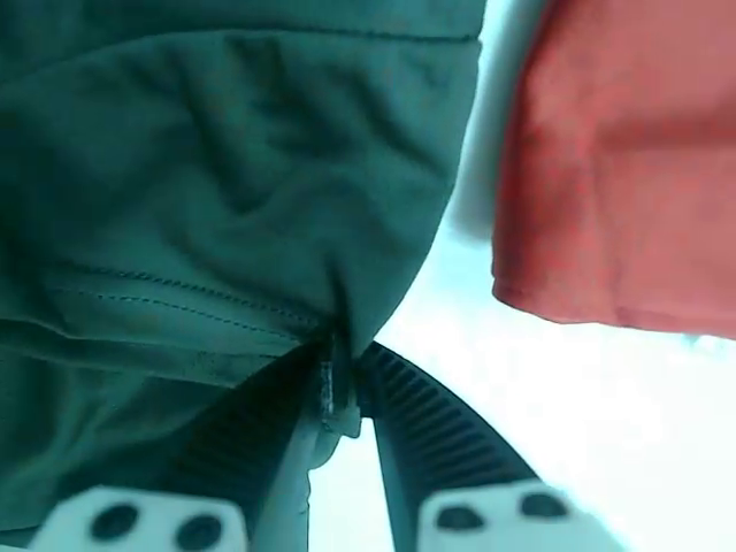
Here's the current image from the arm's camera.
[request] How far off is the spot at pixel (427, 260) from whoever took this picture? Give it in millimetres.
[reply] 149
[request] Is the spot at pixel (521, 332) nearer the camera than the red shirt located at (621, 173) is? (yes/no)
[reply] No
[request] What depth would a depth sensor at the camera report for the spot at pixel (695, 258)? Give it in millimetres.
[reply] 118
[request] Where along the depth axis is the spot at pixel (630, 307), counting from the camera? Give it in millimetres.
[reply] 124
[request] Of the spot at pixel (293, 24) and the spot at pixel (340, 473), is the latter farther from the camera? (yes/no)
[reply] Yes
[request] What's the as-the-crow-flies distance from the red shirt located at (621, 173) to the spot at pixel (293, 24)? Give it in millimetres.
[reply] 80
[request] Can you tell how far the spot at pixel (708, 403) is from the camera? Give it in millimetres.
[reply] 166
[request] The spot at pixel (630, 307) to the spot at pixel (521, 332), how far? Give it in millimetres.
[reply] 39
